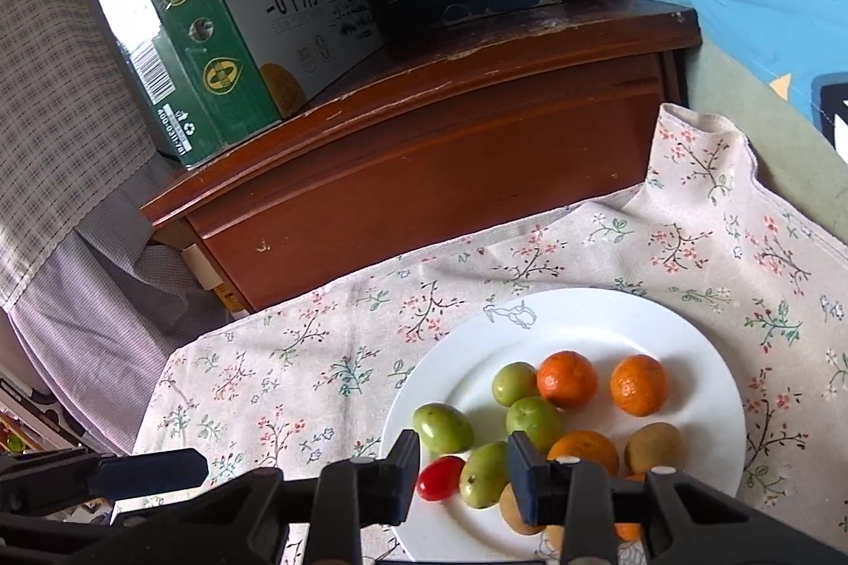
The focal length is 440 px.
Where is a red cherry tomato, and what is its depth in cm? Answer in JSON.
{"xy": [437, 483], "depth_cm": 22.3}
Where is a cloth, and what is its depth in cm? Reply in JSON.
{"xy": [831, 365], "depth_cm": 18.4}
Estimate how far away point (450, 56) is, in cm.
25.5
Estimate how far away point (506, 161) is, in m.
0.330
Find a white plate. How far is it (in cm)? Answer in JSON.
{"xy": [605, 325], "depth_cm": 27.0}
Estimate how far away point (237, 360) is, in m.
0.395
